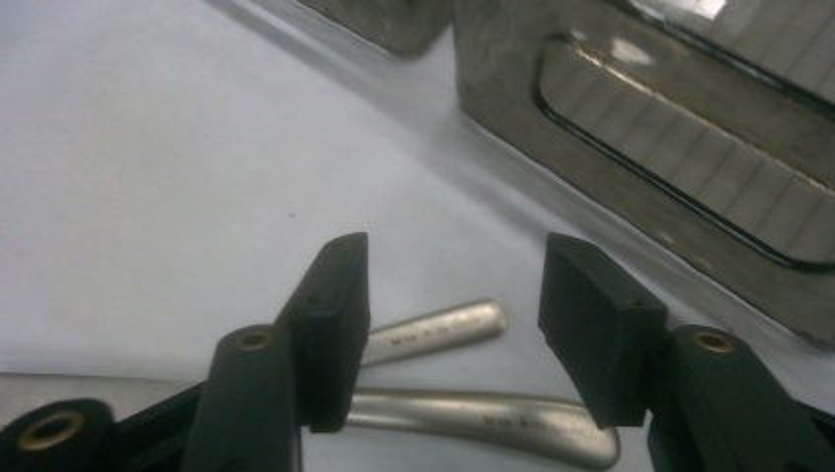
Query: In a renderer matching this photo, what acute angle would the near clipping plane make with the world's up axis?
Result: 71 degrees
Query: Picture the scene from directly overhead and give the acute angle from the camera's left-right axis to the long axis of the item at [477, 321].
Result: 14 degrees
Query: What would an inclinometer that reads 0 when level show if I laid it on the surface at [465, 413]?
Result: 9 degrees
